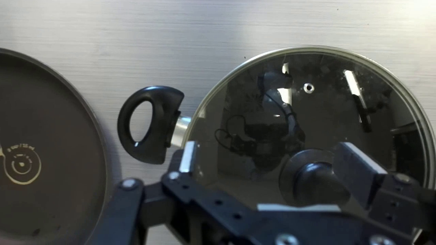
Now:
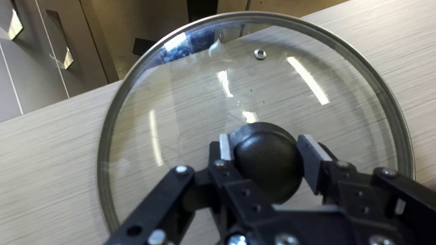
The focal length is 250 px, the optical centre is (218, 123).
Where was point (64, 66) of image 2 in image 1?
out of view
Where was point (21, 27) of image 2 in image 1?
out of view
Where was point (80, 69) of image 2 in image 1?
out of view
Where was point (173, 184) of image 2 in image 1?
on the gripper
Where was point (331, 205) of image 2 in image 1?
on the gripper
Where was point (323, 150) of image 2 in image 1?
on the gripper
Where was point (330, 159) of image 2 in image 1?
on the gripper
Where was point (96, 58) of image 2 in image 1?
out of view
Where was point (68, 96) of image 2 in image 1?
out of view
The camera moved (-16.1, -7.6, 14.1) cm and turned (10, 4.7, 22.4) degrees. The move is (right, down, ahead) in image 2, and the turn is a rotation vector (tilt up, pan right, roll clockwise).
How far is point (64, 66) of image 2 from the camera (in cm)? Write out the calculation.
Same point in image 1: out of view, so can't triangulate
Depth by eye: about 69.1 cm
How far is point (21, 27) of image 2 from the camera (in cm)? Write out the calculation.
Same point in image 1: out of view, so can't triangulate
Depth by eye: about 50.6 cm
